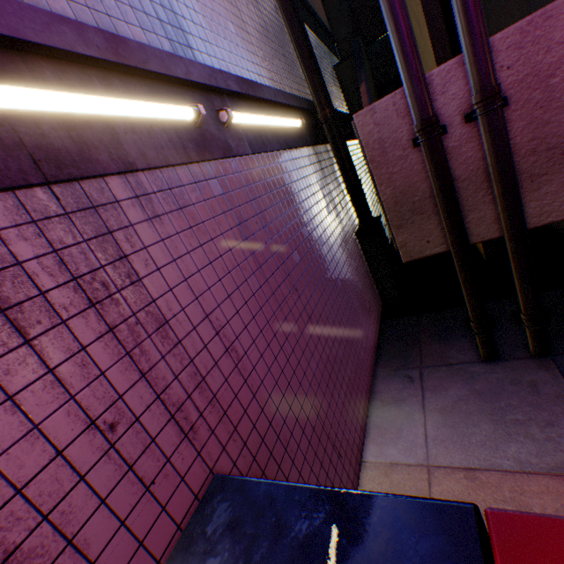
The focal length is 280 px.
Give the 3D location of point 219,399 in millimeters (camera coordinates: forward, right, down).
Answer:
(1778, -392, 742)

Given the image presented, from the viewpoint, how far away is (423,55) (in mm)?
6109

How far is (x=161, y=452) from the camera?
4.56 feet

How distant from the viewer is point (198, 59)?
2557 mm

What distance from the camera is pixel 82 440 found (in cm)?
114

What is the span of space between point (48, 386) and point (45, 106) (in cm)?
122

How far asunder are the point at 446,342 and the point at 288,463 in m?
3.44

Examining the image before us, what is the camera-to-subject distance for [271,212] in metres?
3.00

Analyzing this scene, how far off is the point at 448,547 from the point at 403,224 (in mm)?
3611

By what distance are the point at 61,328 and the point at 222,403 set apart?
100cm

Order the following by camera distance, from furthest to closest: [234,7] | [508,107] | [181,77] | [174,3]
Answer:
[234,7]
[508,107]
[174,3]
[181,77]

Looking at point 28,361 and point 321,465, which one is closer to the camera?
point 28,361

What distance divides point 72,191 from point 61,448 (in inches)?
43.6

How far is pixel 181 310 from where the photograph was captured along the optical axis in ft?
5.59

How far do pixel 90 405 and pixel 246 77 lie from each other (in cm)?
363

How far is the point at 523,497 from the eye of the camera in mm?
2426

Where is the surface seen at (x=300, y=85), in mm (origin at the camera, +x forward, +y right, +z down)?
(5270, 354, -3680)

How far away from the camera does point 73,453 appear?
3.61 feet

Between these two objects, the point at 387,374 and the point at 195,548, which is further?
the point at 387,374

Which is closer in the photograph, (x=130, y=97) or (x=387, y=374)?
(x=130, y=97)

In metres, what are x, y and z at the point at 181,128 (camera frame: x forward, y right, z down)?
(2.09, -0.75, -1.14)

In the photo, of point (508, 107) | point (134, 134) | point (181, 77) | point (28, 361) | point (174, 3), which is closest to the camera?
point (28, 361)

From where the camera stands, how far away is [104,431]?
121cm
